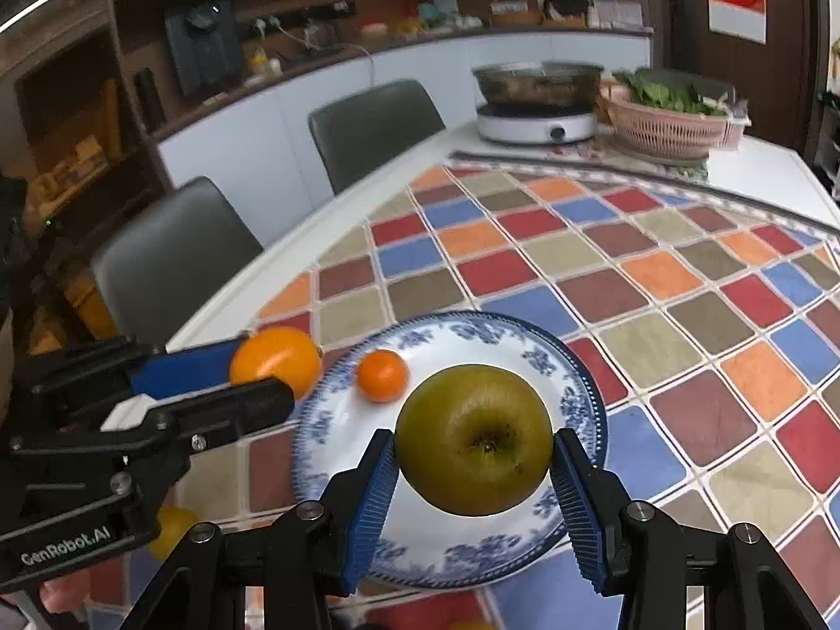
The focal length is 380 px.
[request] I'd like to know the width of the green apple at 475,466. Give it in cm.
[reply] 4.6 cm
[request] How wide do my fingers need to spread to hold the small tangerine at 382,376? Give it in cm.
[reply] 4.0 cm
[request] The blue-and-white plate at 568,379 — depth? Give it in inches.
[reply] 10.4 in
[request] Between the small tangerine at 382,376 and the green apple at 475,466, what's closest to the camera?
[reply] The green apple
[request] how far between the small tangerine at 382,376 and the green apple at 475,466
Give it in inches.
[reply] 6.9 in
